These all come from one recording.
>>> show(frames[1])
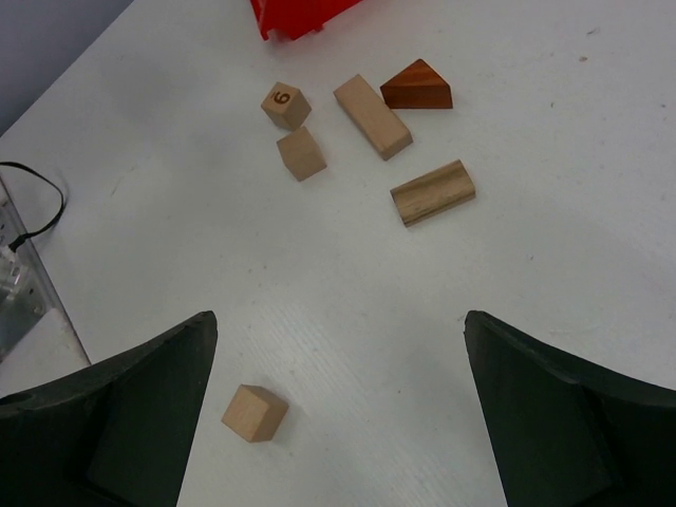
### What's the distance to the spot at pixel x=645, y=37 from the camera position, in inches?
12.6

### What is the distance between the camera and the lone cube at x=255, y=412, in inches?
11.4

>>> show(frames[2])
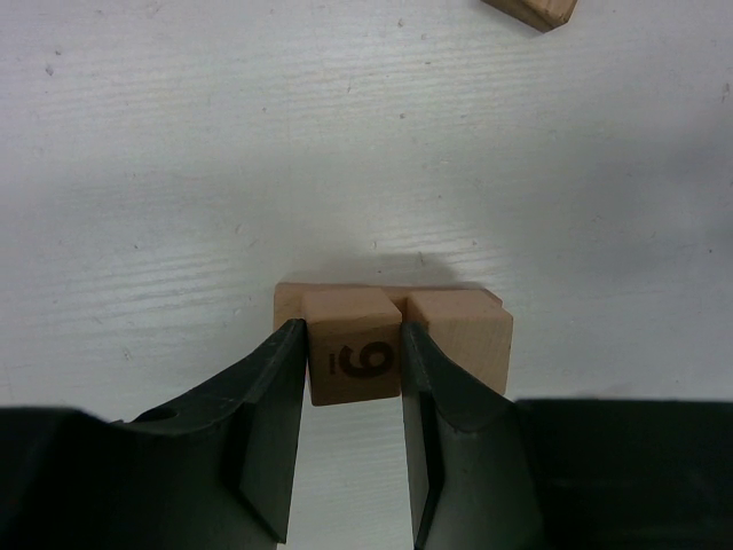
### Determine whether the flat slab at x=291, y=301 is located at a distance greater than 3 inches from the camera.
Yes

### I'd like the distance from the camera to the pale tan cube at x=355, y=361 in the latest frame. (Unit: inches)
5.5

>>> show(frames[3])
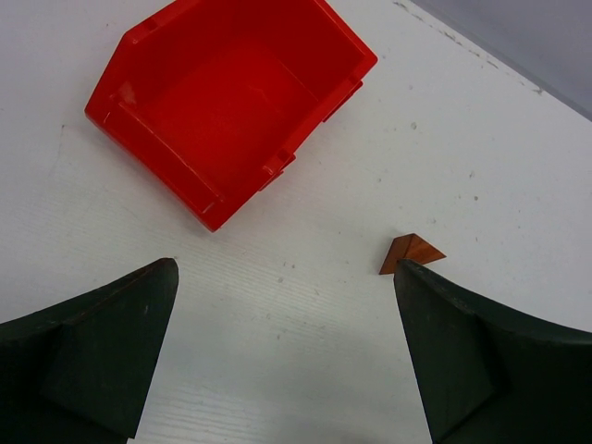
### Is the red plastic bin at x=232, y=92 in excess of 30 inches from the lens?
No

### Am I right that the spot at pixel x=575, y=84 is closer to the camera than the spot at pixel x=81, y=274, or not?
No

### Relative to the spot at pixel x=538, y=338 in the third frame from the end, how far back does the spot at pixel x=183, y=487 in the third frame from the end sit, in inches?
1.8

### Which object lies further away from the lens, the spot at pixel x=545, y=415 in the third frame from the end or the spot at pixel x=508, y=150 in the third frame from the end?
spot at pixel x=508, y=150 in the third frame from the end

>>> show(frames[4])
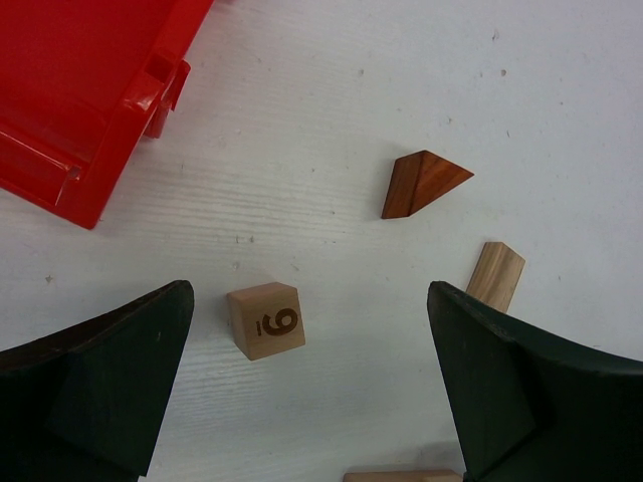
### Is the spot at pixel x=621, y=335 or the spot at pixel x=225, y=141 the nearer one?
spot at pixel x=225, y=141

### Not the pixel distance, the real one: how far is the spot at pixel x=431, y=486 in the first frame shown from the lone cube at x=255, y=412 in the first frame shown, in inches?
5.0

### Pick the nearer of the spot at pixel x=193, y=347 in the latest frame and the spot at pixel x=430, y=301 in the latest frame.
spot at pixel x=430, y=301 in the latest frame

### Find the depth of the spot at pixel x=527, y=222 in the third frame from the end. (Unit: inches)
7.3

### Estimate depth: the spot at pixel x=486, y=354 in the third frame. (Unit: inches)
3.1

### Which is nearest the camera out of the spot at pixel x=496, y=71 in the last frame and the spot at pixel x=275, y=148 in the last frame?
spot at pixel x=275, y=148 in the last frame

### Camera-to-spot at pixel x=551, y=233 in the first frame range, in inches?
11.6

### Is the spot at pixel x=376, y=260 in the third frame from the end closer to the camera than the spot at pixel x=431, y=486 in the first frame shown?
Yes

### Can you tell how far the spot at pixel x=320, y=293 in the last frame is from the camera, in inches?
9.2

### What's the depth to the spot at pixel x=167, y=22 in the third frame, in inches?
8.7

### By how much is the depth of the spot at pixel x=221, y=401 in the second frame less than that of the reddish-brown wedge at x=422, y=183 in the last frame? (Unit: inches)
5.9

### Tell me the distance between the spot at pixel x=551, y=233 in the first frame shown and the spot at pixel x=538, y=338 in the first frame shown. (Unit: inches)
3.0

